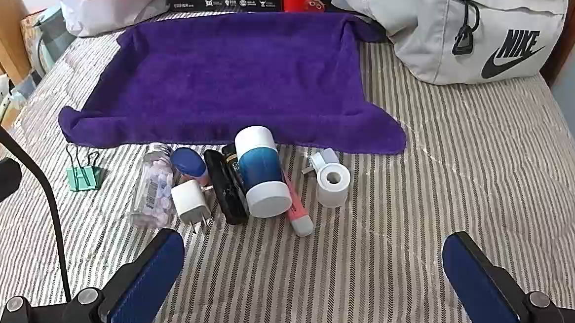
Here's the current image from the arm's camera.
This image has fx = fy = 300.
What's the camera depth reading for the tape roll near <333, 179> in centimeters? A rough figure will do. Tell me briefly. I'd estimate 26 centimetres.
How wide should I open the fingers to get around the tape roll near <333, 179> in centimeters? A rough figure will do. Tell me briefly. I'd estimate 3 centimetres.
What is the longest measurement of the tape roll near <333, 179> in centimeters? A rough figure will do. Tell me briefly. It's about 4 centimetres long.
How much distance lies between the purple towel near <199, 79> and the tape roll near <333, 179>, point to point in centimeters? A rough figure will do. Tell me briefly. That's roughly 22 centimetres.
